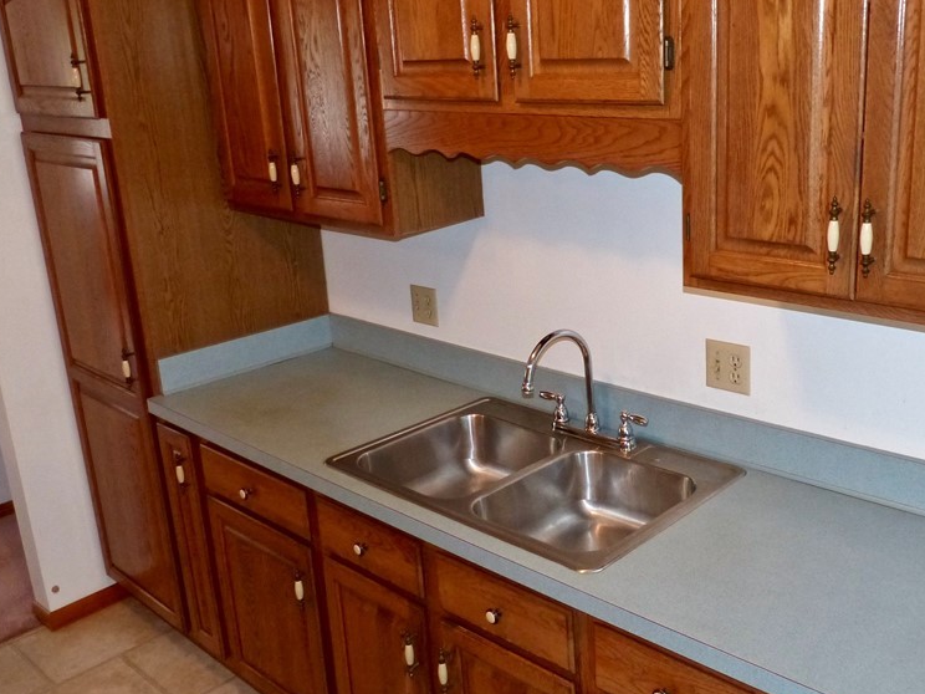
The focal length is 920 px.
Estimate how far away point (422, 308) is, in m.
2.733
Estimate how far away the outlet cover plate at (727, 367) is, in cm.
208.4
